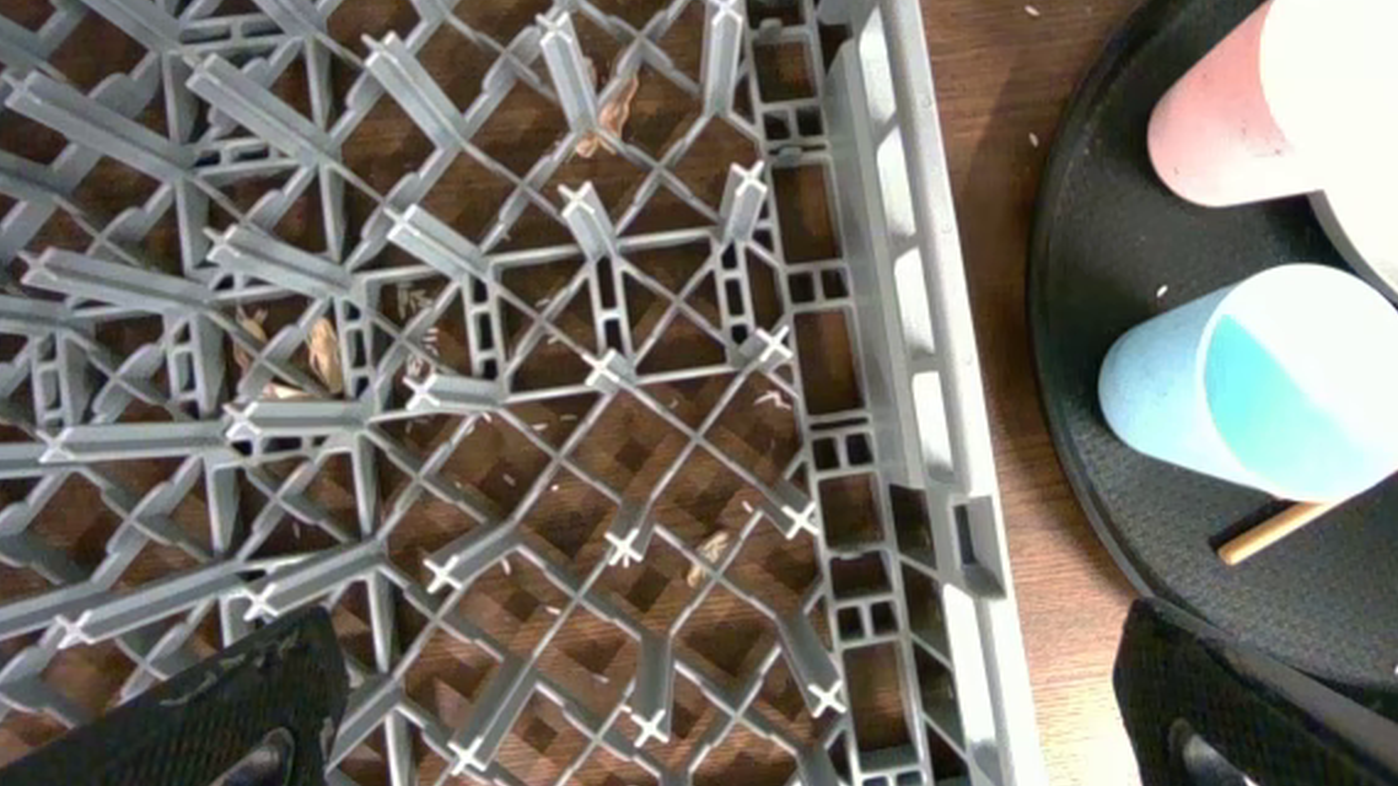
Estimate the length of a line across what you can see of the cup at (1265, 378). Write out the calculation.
True span ≈ 7.3 cm
Opposite edges: (1235, 483), (1298, 266)
Span in the image = √((1298 − 1235)² + (483 − 266)²) = 226 px
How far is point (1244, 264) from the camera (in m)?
0.35
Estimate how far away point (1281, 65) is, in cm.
26.6
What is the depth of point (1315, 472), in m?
0.27
